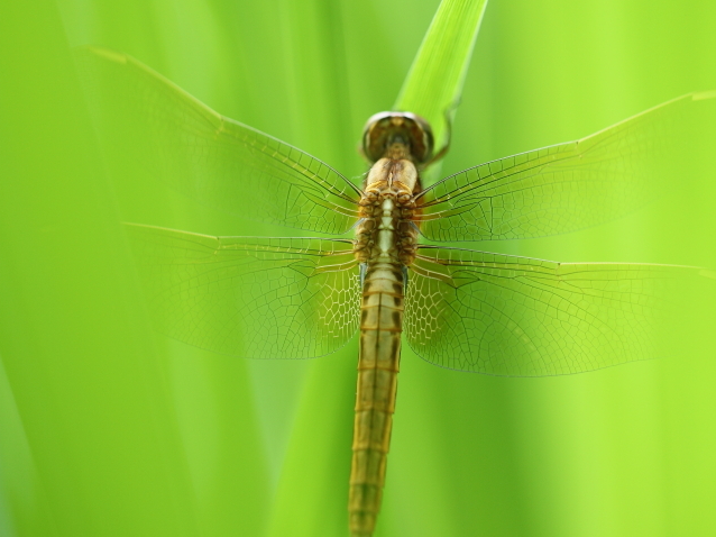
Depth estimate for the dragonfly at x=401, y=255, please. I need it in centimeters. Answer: 7.6
